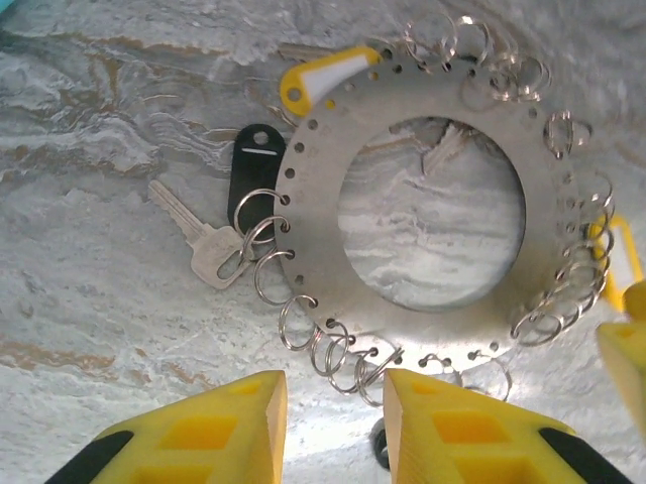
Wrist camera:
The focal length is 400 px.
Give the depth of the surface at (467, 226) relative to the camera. 18.2 centimetres
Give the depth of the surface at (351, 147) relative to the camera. 17.0 centimetres
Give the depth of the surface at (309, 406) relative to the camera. 17.0 centimetres
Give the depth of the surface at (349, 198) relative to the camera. 17.5 centimetres
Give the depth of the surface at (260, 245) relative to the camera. 16.9 centimetres
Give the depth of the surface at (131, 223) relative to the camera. 16.2 centimetres
